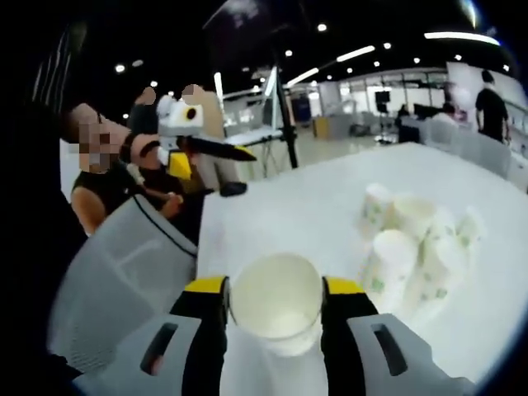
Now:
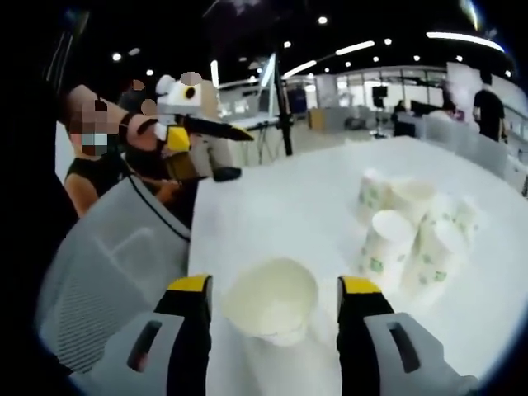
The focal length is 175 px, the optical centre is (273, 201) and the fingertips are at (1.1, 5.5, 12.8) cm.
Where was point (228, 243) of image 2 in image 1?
[235, 260]
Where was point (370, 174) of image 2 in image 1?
[373, 189]
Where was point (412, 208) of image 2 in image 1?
[415, 224]
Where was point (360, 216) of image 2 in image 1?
[363, 230]
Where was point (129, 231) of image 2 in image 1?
[135, 244]
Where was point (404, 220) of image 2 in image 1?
[406, 239]
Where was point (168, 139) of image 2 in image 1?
[170, 165]
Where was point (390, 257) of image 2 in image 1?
[390, 279]
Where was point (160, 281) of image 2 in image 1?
[167, 292]
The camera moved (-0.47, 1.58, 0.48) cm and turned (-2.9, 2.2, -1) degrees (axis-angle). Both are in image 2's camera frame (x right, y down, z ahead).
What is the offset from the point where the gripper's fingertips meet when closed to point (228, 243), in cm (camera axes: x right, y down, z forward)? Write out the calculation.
In image 1: (235, 260)
Lens distortion: small
With the camera's turn undone = (235, 260) rotated by (2.9, -2.2, 1) degrees = (228, 250)
Parallax in y = 250 - 243 = 7 px, too small to triangulate
Depth: about 28.8 cm
Right of the camera: about -7.6 cm
Down from the camera: about 7.3 cm
From the fingertips = (right, down, depth) - fingertips = (-7.6, 7.3, 28.8) - (1.1, 5.5, 12.8) = (-8.7, 1.8, 16.0) cm
Between the fingers? no
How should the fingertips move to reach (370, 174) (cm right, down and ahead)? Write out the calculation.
In image 1: (373, 189)
Lens distortion: too large to triangulate
Depth: about 24.9 cm
Right of the camera: about 15.6 cm
Down from the camera: about -4.3 cm
From the fingertips = (right, down, depth) - fingertips = (15.6, -4.3, 24.9) - (1.1, 5.5, 12.8) = (14.5, -9.8, 12.1) cm
Between the fingers? no
